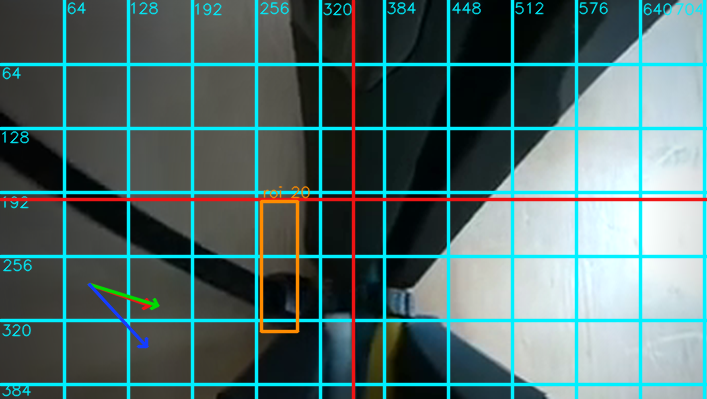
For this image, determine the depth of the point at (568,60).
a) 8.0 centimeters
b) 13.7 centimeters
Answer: a
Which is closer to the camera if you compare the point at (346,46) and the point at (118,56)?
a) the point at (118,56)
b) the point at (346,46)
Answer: b
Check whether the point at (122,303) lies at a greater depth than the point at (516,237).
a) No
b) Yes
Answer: a
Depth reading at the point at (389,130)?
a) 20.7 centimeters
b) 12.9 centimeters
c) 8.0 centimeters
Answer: c
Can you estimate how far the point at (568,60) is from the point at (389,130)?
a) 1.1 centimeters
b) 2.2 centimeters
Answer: b
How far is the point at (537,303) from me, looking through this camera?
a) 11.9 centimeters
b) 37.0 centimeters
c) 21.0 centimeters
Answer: a
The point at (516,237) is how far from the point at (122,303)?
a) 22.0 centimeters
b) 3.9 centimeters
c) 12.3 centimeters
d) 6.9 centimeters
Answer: d
